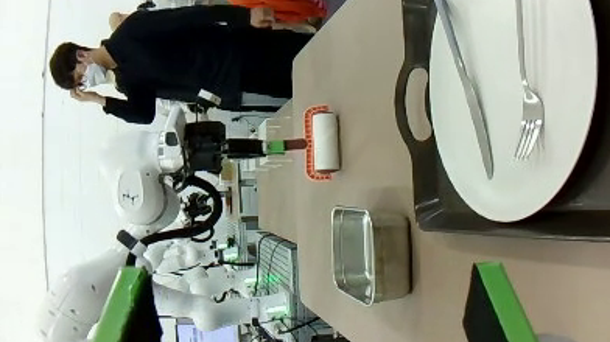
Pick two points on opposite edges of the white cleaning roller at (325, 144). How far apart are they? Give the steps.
True span ≈ 10.5 cm
Opposite edges: (324, 112), (327, 171)
Span in the image = √((327 - 324)² + (171 - 112)²) = 59 px
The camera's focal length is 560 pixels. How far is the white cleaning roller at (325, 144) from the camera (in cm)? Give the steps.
Distance from the camera = focal length × true span / span in the image = 560 × 10.5 / 59 = 99.7 cm
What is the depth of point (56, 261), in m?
4.08
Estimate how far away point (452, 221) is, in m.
0.57
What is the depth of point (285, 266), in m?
2.34
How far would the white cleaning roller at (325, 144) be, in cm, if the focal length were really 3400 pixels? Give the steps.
Distance from the camera = focal length × true span / span in the image = 3400 × 10.5 / 59 = 605.1 cm
